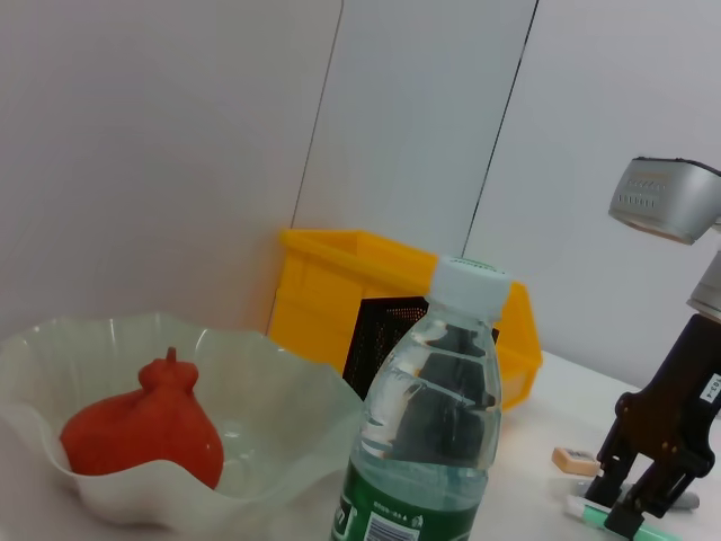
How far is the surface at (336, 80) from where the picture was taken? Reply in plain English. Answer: I'd say 628 mm.
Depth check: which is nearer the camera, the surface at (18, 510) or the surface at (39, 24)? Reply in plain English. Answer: The surface at (18, 510) is closer.
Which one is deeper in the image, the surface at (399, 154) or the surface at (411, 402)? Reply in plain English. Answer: Probably the surface at (399, 154).
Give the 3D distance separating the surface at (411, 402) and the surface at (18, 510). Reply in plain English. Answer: I get 204 mm.
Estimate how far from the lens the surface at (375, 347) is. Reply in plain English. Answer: 465 mm.
